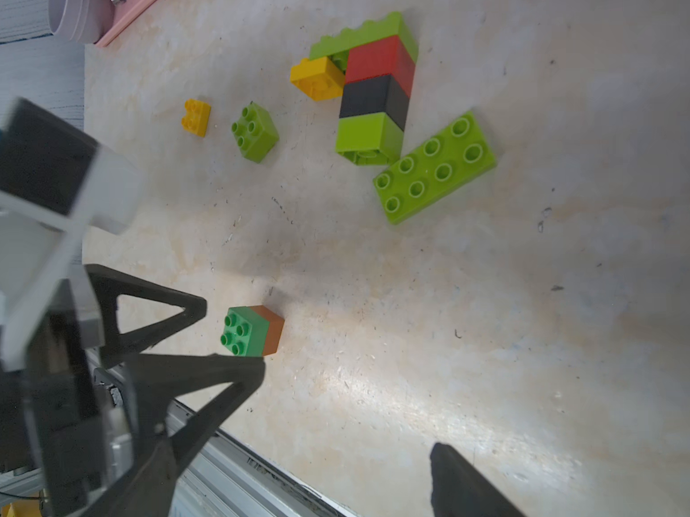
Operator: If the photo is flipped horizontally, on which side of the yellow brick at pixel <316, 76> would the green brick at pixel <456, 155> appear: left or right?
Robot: Left.
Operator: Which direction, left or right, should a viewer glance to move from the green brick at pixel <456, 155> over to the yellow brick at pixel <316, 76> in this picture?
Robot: Left.
